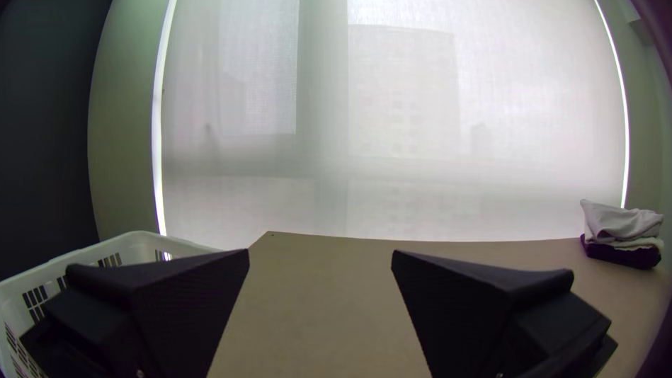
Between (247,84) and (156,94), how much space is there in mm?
356

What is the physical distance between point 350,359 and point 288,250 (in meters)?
0.301

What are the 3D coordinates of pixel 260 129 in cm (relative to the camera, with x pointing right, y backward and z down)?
(-19.0, -59.2, -15.4)

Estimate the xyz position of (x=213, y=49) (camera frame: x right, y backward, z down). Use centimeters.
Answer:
(-35.1, -56.7, -41.3)

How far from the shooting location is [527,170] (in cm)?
53.5

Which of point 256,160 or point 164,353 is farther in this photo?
point 256,160

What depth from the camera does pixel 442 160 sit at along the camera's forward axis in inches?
22.12

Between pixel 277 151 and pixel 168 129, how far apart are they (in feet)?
1.261

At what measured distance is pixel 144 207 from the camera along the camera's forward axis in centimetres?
66.6

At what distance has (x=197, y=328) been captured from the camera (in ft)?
0.191

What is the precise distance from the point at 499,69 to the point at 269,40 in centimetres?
63.2

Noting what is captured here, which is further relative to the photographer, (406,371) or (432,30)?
(432,30)

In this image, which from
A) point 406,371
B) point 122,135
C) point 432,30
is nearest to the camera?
point 406,371

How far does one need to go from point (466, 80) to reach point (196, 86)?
747 mm

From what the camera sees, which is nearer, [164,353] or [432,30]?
[164,353]

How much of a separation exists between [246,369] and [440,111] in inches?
24.51

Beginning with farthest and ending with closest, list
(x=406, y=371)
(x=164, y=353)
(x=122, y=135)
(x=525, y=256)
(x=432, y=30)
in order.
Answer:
(x=122, y=135) → (x=432, y=30) → (x=525, y=256) → (x=406, y=371) → (x=164, y=353)

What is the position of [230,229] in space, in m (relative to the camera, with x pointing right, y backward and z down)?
(-0.300, -0.645, 0.116)

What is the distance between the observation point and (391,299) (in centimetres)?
32.0

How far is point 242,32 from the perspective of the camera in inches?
21.73

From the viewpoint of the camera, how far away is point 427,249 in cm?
49.3

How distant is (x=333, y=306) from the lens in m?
0.306

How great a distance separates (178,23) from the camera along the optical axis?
557 mm
